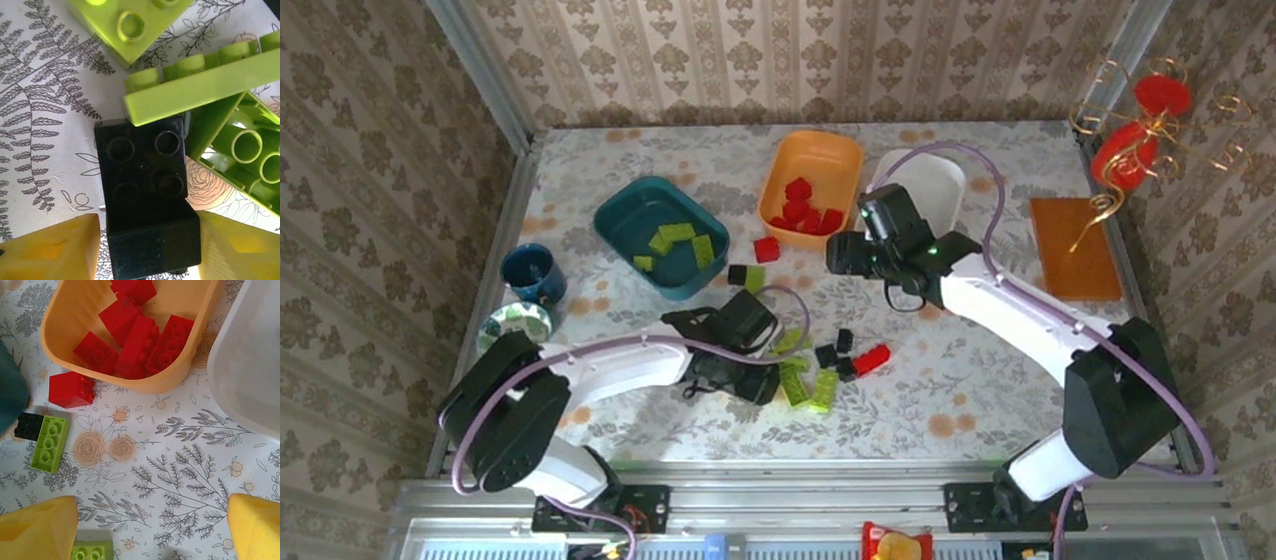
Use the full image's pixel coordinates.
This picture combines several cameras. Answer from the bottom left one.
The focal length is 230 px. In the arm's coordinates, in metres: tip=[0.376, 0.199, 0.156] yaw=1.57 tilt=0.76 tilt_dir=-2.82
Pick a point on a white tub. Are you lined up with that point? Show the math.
White tub: at (253, 367)
Going straight down, the gripper lands at: (193, 492)
Offset right in the picture ~ 0.070 m
Offset up in the picture ~ 0.118 m
Picture right, in the arm's axes = (cos(yaw), sin(yaw)) = (cos(1.57), sin(1.57)) = (0.001, 1.000)
Picture up, in the arm's axes = (-sin(yaw), cos(yaw)) = (-1.000, 0.001)
Move = offset right * picture right + offset up * picture up = 0.070 * (0.001, 1.000) + 0.118 * (-1.000, 0.001) = (-0.118, 0.070) m
Target = tip + move = (0.376, 0.199) + (-0.118, 0.070) = (0.258, 0.269) m
Distance to move = sqrt((-0.118)**2 + 0.070**2) = 0.137 m
Lined up (within 0.02 m)? 0.137 >= 0.02, so no
